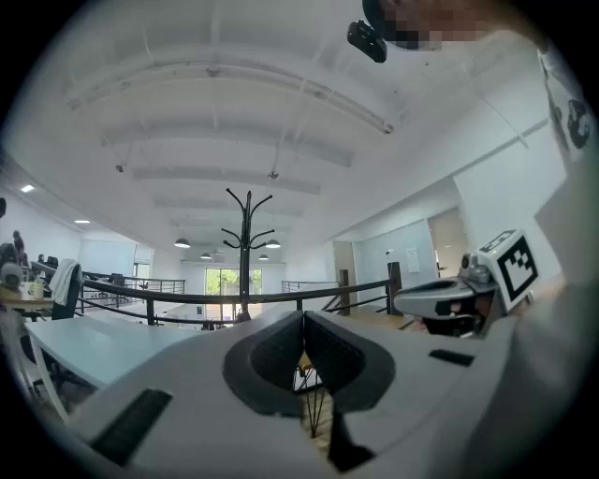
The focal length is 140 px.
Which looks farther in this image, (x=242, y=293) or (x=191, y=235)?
(x=191, y=235)

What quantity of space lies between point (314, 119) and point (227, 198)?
3318 millimetres

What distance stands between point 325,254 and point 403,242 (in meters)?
2.270

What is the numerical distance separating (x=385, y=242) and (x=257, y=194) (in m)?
4.006

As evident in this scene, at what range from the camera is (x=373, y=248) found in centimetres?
416.2

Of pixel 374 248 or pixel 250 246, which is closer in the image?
pixel 250 246

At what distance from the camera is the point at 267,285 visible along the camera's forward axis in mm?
6403

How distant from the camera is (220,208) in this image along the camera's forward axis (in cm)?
417.9

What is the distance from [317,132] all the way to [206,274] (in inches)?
267.73

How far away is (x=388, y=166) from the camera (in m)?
1.959

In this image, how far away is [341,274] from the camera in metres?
3.107

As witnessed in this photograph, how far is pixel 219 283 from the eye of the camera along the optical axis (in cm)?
579.8

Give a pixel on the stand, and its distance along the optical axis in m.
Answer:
(245,246), 0.771 m

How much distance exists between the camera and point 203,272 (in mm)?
5615

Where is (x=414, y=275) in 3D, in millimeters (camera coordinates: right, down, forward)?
(2883, 921, 2958)

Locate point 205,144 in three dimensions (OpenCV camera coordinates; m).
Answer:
(-1.883, -1.885, 2.173)

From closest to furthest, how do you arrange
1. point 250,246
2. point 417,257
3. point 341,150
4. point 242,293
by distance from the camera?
1. point 242,293
2. point 250,246
3. point 341,150
4. point 417,257

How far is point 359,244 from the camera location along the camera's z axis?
15.538 feet
